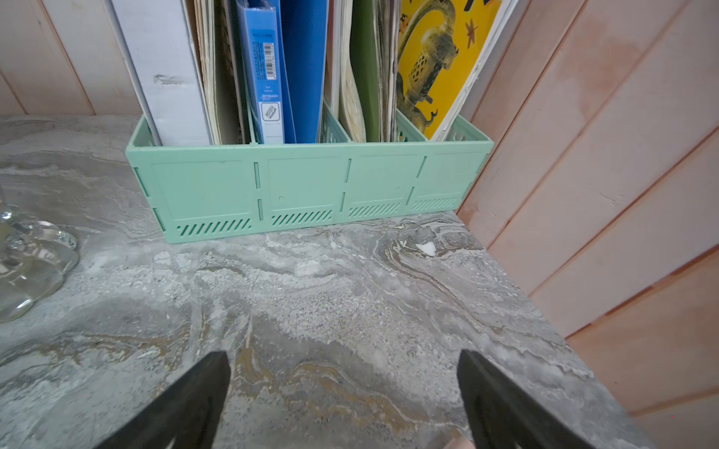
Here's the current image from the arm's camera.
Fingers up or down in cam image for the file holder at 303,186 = Up
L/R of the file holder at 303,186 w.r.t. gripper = Left
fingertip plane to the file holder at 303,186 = 15.2 cm
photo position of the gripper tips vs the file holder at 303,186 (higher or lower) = Lower
